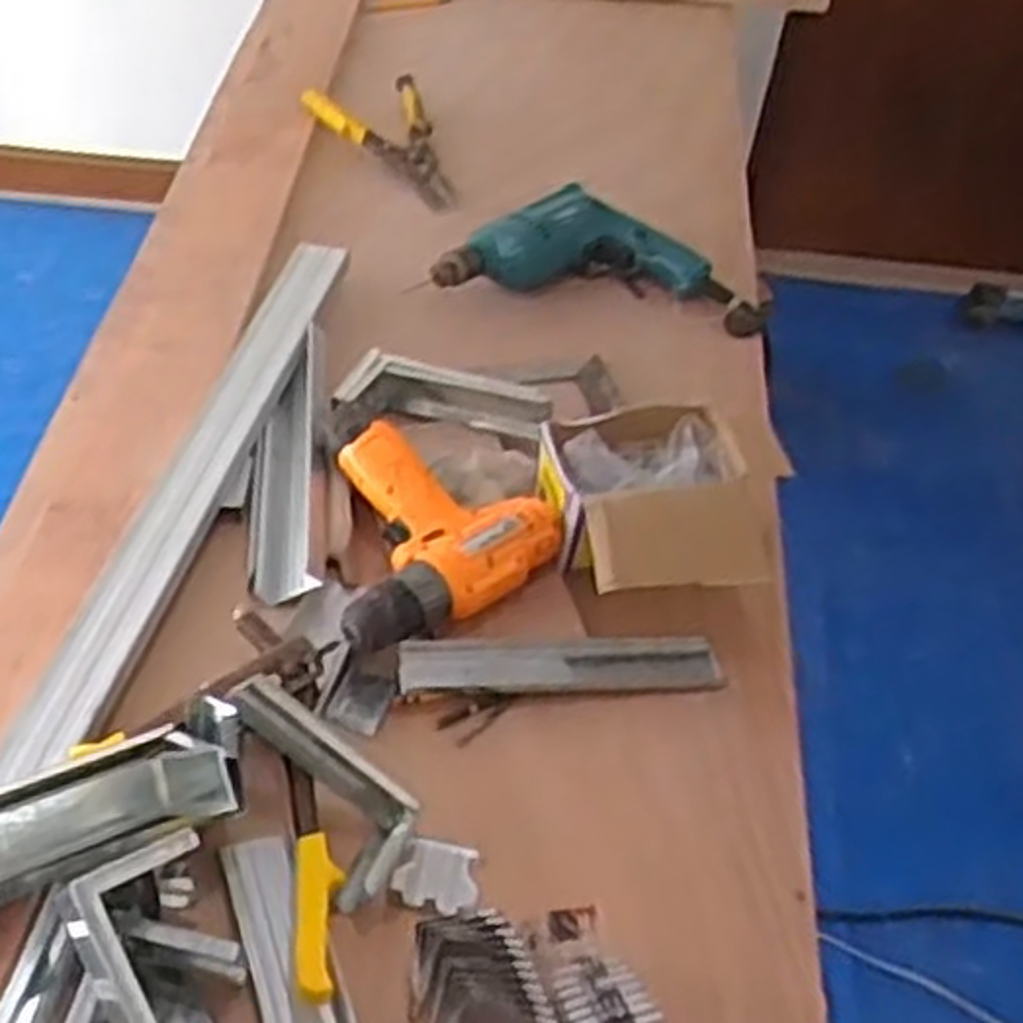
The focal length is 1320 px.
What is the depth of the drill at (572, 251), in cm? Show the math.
Opposite edges: (430, 266), (765, 322)
True size across the view ≈ 32.9 cm
Size in the image = √((765 - 430)² + (322 - 266)²) = 340 px
Distance = focal length · true size / size in the image = 1320 · 32.9 / 340 = 127.7 cm
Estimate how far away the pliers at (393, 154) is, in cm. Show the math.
Opposite edges: (304, 91), (453, 202)
True size across the view ≈ 20.3 cm
Size in the image = √((453 - 304)² + (202 - 91)²) = 186 px
Distance = focal length · true size / size in the image = 1320 · 20.3 / 186 = 144.1 cm
